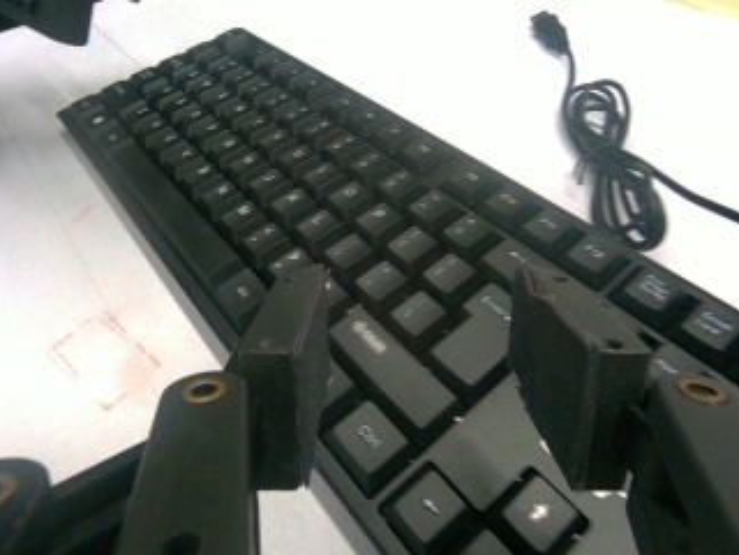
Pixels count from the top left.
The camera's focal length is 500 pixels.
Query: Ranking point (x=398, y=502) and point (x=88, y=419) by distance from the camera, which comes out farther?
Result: Point (x=88, y=419).
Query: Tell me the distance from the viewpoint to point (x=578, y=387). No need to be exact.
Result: 7cm.
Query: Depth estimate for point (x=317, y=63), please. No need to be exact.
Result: 32cm.
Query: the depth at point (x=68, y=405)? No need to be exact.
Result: 18cm.
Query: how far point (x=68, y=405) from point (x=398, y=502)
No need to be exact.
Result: 13cm.
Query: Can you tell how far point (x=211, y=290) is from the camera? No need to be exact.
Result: 18cm.
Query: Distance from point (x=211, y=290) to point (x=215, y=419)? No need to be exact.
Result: 13cm.
